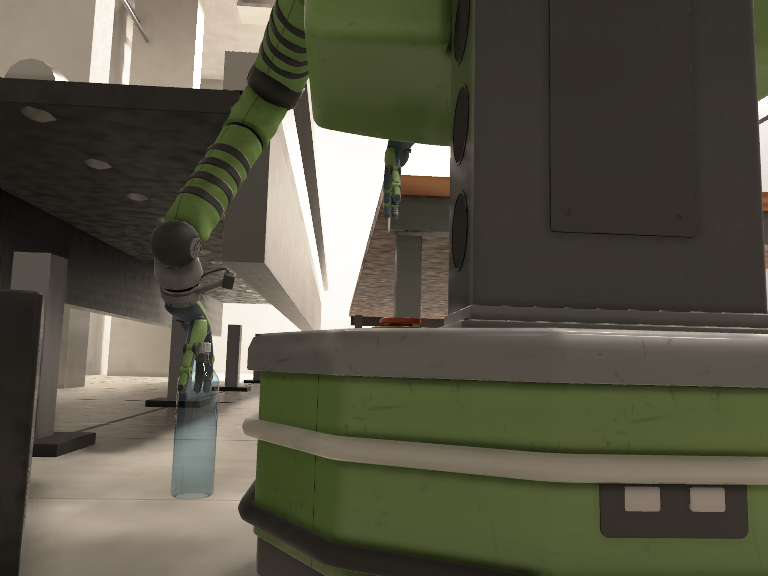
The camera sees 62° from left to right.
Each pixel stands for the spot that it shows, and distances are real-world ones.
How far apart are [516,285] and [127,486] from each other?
3.086ft

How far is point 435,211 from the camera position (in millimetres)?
1888

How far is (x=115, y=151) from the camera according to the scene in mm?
1858

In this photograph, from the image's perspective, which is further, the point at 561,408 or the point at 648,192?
the point at 648,192

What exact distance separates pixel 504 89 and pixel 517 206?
9.6 centimetres

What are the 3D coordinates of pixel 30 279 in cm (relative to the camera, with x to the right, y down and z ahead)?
(-86.3, -2.1, 156.7)

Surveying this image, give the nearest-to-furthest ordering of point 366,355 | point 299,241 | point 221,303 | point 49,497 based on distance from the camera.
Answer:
point 366,355 → point 49,497 → point 299,241 → point 221,303

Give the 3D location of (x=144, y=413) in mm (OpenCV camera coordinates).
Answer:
(-983, 515, 2634)

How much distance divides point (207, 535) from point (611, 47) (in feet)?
2.45

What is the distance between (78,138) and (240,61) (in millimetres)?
540

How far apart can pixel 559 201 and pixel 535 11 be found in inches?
6.28

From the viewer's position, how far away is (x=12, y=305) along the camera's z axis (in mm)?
668

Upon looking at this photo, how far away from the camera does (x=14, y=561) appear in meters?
0.65

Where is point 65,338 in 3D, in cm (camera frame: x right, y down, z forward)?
(-217.1, 34.4, 437.5)

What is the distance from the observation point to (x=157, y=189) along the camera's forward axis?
2.27 m

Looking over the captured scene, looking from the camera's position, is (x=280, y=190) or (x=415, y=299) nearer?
(x=280, y=190)

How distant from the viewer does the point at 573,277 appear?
19.71 inches

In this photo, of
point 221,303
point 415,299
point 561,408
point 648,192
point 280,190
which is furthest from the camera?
point 221,303

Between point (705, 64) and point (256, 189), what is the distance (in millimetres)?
1154

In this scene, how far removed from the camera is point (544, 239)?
502 mm

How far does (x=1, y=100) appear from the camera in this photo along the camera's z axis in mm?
1511

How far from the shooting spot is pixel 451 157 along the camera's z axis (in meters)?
0.61

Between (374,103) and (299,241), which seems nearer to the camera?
(374,103)
